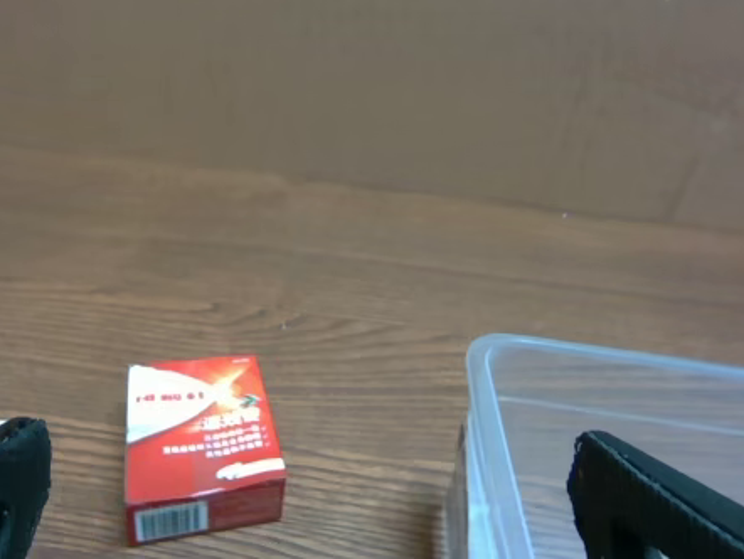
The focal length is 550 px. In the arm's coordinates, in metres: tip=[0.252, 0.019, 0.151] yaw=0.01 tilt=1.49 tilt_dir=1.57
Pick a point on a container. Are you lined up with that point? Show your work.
Container: pixel (741, 425)
Spot straight below the gripper: below the picture
Offset right in the picture ≈ 0.209 m
Offset up in the picture ≈ 0.107 m
Picture right, in the arm's axes = (cos(yaw), sin(yaw)) = (cos(0.01), sin(0.01)) = (1.000, 0.010)
Picture up, in the arm's axes = (-sin(yaw), cos(yaw)) = (-0.010, 1.000)
Move = offset right × picture right + offset up × picture up = 0.209 × (1.000, 0.010) + 0.107 × (-0.010, 1.000) = (0.208, 0.109) m
Goal = tip + move = (0.252, 0.019) + (0.208, 0.109) = (0.460, 0.128) m
Distance to move = √(0.208² + 0.109²) = 0.235 m
Lined up (within 0.02 m)? 0.235 ≥ 0.02, so no
